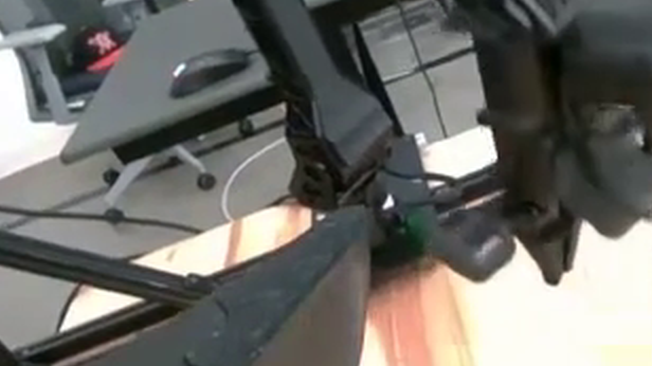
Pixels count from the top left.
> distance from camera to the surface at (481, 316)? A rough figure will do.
0.55 meters
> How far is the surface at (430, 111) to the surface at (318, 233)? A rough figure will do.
2.55 meters
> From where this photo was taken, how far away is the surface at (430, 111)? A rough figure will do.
2.60 meters
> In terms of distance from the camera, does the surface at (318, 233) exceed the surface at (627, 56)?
no
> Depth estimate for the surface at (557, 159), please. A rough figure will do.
0.38 meters
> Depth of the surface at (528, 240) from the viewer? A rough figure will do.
0.43 meters
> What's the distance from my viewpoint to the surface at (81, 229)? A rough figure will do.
2.99 meters
